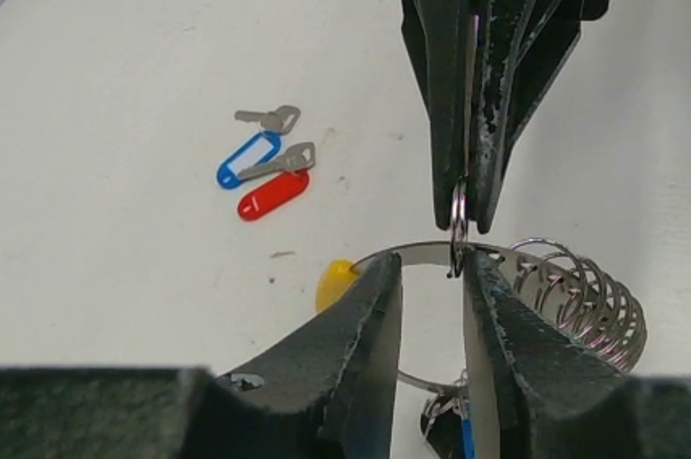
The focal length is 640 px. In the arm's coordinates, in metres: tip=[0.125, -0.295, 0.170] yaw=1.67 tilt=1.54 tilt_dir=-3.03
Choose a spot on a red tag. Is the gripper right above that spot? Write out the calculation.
Red tag: at (284, 188)
Spot straight below the gripper: (536, 447)
Gap right in the image ~ -0.139 m
Gap up in the image ~ 0.159 m
Image right, in the arm's axes = (cos(yaw), sin(yaw)) = (cos(1.67), sin(1.67)) = (-0.099, 0.995)
Image up, in the arm's axes = (-sin(yaw), cos(yaw)) = (-0.995, -0.099)
Move = gap right * image right + gap up * image up = -0.139 * (-0.099, 0.995) + 0.159 * (-0.995, -0.099) = (-0.144, -0.154) m
Goal = tip + move = (0.125, -0.295) + (-0.144, -0.154) = (-0.019, -0.449) m
Distance to move = sqrt((-0.144)**2 + (-0.154)**2) = 0.211 m
Lined up (within 0.02 m)? 0.211 >= 0.02, so no
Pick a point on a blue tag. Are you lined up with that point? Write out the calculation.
Blue tag: at (262, 147)
Spot straight below the gripper: (536, 447)
Gap right in the image ~ -0.160 m
Gap up in the image ~ 0.195 m
Image right, in the arm's axes = (cos(yaw), sin(yaw)) = (cos(1.67), sin(1.67)) = (-0.099, 0.995)
Image up, in the arm's axes = (-sin(yaw), cos(yaw)) = (-0.995, -0.099)
Move = gap right * image right + gap up * image up = -0.160 * (-0.099, 0.995) + 0.195 * (-0.995, -0.099) = (-0.178, -0.179) m
Goal = tip + move = (0.125, -0.295) + (-0.178, -0.179) = (-0.053, -0.474) m
Distance to move = sqrt((-0.178)**2 + (-0.179)**2) = 0.252 m
Lined up (within 0.02 m)? 0.252 >= 0.02, so no
